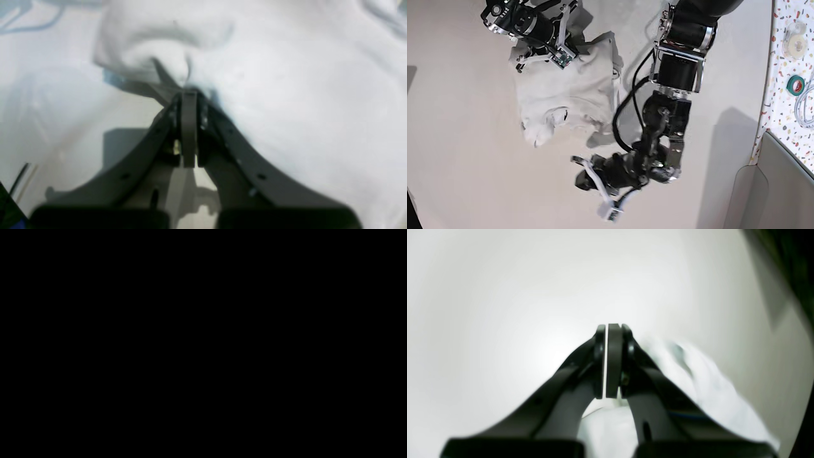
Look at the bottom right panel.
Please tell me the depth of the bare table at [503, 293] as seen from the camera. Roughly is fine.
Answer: About 244 millimeters.
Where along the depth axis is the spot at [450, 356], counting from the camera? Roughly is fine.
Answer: About 207 millimeters.
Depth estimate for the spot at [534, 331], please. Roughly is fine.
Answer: About 244 millimeters.
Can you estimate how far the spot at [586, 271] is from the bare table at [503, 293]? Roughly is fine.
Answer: About 132 millimeters.
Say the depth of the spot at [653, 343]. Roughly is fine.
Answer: About 301 millimeters.
